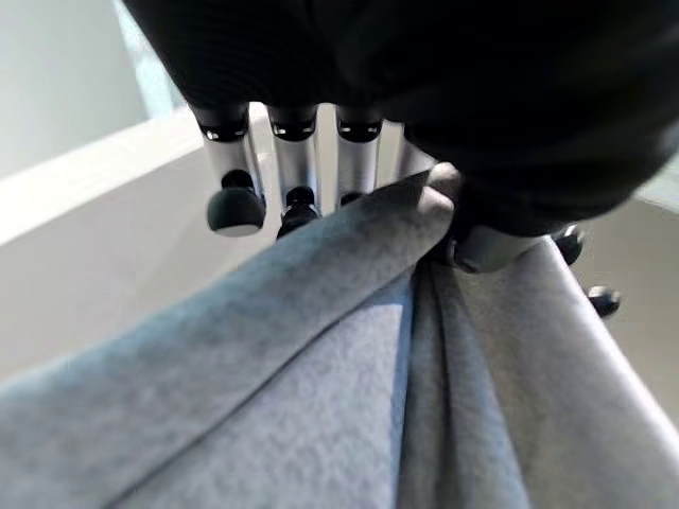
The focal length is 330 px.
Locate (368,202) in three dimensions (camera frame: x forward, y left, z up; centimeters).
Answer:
(8.3, -0.5, 1.8)

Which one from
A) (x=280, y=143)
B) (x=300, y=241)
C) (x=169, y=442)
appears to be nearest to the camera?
(x=169, y=442)

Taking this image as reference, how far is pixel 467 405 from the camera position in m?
0.075

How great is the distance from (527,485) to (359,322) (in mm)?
53

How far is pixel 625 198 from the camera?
67 millimetres

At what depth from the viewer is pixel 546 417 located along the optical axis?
0.078 m

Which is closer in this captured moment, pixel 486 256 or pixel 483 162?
pixel 483 162

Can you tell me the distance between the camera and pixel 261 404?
6.0cm

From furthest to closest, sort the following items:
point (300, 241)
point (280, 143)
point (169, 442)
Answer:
point (280, 143) > point (300, 241) > point (169, 442)

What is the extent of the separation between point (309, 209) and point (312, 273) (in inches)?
2.92

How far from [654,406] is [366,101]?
0.095 meters

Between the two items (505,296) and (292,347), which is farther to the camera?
(505,296)

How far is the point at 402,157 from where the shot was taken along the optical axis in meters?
0.113

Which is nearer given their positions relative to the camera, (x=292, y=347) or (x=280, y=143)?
(x=292, y=347)

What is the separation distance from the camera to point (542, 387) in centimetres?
8.1

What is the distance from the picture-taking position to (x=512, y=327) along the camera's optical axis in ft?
0.297

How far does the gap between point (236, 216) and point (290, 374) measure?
0.219 ft

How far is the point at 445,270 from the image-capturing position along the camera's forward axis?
102mm

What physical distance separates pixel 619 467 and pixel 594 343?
0.027 metres

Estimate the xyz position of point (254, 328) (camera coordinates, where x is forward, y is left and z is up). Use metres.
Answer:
(0.062, 0.017, -0.010)

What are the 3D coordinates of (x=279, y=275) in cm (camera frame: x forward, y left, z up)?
(6.8, 1.4, 0.0)

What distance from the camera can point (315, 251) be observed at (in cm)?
7.2

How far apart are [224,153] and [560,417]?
121 millimetres
